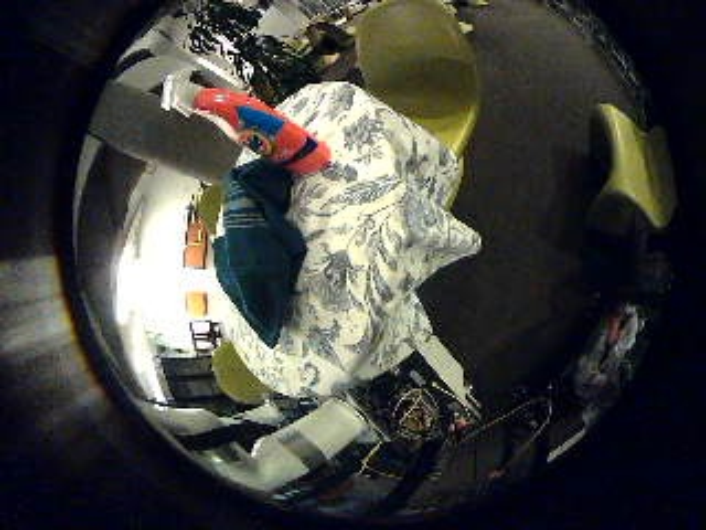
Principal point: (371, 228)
The red spray bottle seen at 261,133 has a depth from the camera of 166mm.
The folded dark teal cloth seen at 250,255 appears at a camera distance of 185mm.
The camera is separated from the round table seen at 387,232 by 190mm.
Taking depth into account, the spot at 373,358 and the round table seen at 387,232 are 247mm apart.
Between the spot at 365,343 and the spot at 373,151, the nearer to the camera turns out to be the spot at 365,343.
The distance from the camera to the spot at 254,246 is 190mm.
The spot at 384,301 appears at a camera distance of 182mm.
